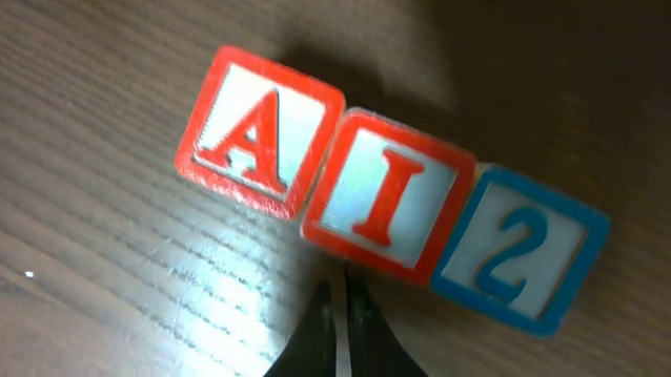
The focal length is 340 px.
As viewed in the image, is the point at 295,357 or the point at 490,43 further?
the point at 490,43

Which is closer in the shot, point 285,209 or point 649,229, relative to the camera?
point 285,209

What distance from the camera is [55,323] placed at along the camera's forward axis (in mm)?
110

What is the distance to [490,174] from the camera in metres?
0.071

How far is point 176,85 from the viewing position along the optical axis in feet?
0.335

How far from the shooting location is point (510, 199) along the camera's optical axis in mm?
72

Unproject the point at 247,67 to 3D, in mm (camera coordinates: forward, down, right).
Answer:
(71, -25, -18)

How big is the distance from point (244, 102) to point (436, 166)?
43 mm

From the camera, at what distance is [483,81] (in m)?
0.099

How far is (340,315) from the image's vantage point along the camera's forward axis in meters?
0.106

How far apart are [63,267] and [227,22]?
3.68 inches

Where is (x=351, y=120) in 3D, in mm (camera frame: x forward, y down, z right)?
(71, -14, 3)

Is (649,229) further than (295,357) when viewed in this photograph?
Yes

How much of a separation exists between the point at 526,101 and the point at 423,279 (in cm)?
6.3

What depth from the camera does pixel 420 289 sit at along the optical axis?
104 millimetres

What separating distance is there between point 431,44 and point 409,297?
7.6 cm

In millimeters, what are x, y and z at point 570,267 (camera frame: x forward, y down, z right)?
(72, 17, 50)

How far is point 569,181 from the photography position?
100 millimetres

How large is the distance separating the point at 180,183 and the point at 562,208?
10.1cm

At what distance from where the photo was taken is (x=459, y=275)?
7.3 cm

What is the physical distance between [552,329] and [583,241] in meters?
0.020
